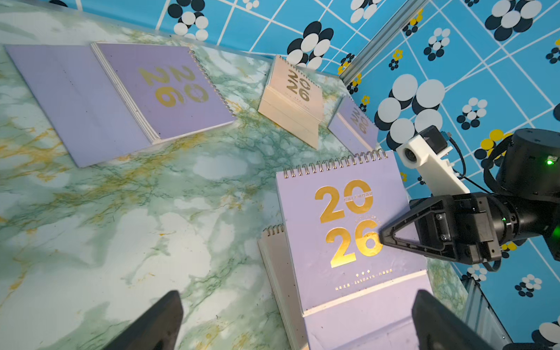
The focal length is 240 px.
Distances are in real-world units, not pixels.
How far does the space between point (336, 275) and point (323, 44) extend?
25.09 inches

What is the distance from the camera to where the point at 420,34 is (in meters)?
0.695

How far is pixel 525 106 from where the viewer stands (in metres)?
0.544

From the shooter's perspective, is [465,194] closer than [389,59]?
Yes

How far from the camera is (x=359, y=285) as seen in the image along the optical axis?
0.248 m

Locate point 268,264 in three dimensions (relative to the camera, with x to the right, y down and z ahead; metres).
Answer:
(-0.014, 0.112, 0.319)

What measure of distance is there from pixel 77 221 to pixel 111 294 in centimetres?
7.3

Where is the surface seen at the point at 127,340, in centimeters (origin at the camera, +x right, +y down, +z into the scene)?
(-4.4, 4.4, 7.1)

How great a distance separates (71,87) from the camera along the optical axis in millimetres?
290

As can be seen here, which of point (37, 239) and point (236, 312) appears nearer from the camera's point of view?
point (37, 239)

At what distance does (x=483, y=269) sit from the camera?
0.659 meters

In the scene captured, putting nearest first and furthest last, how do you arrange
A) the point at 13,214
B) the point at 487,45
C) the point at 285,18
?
the point at 13,214 < the point at 285,18 < the point at 487,45

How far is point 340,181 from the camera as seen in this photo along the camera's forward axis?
0.878ft

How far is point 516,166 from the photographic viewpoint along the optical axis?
0.248 meters

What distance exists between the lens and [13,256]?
0.668 ft

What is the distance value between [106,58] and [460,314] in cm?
83.6

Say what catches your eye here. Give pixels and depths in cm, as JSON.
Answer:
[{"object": "lilac calendar", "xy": [342, 233], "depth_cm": 25.5}]

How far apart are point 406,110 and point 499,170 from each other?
0.540 meters
